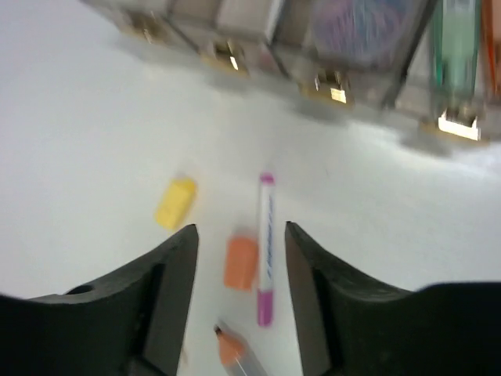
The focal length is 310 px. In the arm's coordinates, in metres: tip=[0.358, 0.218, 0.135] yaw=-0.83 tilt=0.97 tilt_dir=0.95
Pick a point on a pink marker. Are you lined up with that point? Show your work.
Pink marker: pixel (267, 196)
Going straight down, the gripper lands at: (284, 221)
Gap right in the picture ≈ -0.014 m
Gap up in the picture ≈ 0.021 m
Picture right, in the arm's axes = (cos(yaw), sin(yaw)) = (cos(-0.83), sin(-0.83)) = (0.675, -0.738)
Picture up, in the arm's axes = (-sin(yaw), cos(yaw)) = (0.738, 0.675)
Move = gap right × picture right + gap up × picture up = -0.014 × (0.675, -0.738) + 0.021 × (0.738, 0.675) = (0.006, 0.025) m
Goal = tip + move = (0.358, 0.218) + (0.006, 0.025) = (0.364, 0.243) m
Distance to move = √(0.006² + 0.025²) = 0.026 m
Lined up (within 0.02 m)? 0.026 ≥ 0.02, so no
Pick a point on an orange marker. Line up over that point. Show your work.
Orange marker: pixel (239, 363)
Going straight down, the gripper lands at: (284, 221)
Gap right in the picture ≈ -0.041 m
Gap up in the picture ≈ -0.117 m
Picture right, in the arm's axes = (cos(yaw), sin(yaw)) = (cos(-0.83), sin(-0.83)) = (0.675, -0.738)
Picture up, in the arm's axes = (-sin(yaw), cos(yaw)) = (0.738, 0.675)
Move = gap right × picture right + gap up × picture up = -0.041 × (0.675, -0.738) + (-0.117) × (0.738, 0.675) = (-0.114, -0.049) m
Goal = tip + move = (0.358, 0.218) + (-0.114, -0.049) = (0.244, 0.169) m
Distance to move = √((-0.114)² + (-0.049)²) = 0.124 m
Lined up before moving (within 0.02 m)? 0.124 ≥ 0.02, so no
